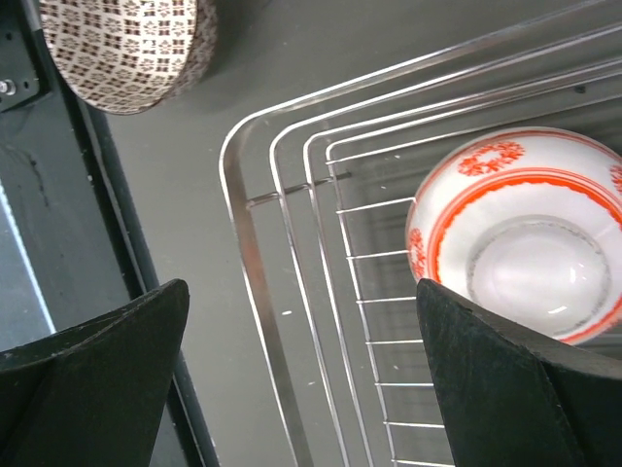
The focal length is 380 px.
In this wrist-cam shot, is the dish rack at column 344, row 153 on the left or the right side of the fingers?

Right.

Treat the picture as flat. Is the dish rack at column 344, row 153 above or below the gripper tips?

Above.

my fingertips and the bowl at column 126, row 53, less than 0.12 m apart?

No.

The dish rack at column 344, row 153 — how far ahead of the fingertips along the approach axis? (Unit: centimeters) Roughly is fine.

~12 cm.

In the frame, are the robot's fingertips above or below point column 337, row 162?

Below.

